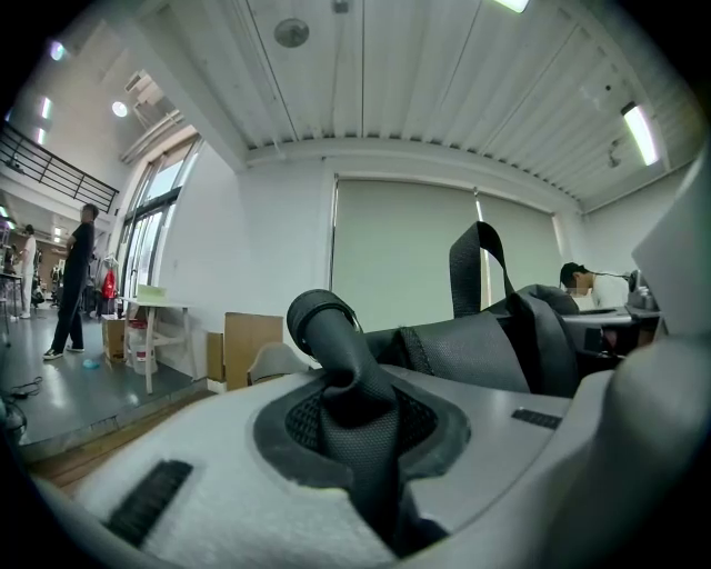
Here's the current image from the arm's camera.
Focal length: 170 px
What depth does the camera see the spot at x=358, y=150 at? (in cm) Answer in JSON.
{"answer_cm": 201.3}

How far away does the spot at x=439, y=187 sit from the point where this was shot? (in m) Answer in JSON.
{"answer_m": 2.357}

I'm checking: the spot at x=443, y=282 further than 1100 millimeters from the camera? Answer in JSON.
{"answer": true}

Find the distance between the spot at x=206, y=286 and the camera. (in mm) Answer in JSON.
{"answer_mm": 1850}

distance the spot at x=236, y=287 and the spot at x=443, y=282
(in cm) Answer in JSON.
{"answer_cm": 275.0}

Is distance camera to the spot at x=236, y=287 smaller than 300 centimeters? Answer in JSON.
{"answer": true}

